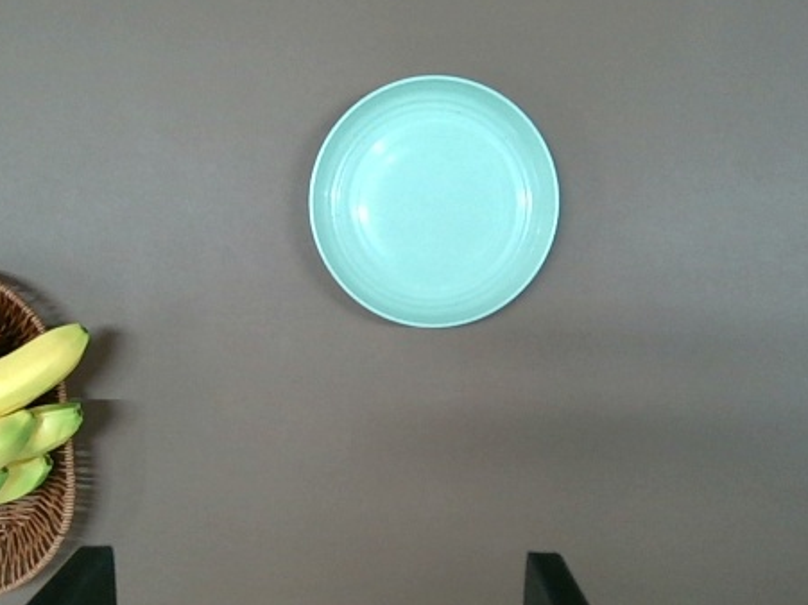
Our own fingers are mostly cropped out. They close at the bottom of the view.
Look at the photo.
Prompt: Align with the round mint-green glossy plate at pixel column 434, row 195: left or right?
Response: Going by the photo, right.

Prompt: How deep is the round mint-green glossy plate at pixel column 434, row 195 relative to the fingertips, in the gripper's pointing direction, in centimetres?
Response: Something like 41.9 cm.

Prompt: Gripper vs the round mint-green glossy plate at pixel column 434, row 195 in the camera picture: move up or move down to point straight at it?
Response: Up, as the camera sees it.

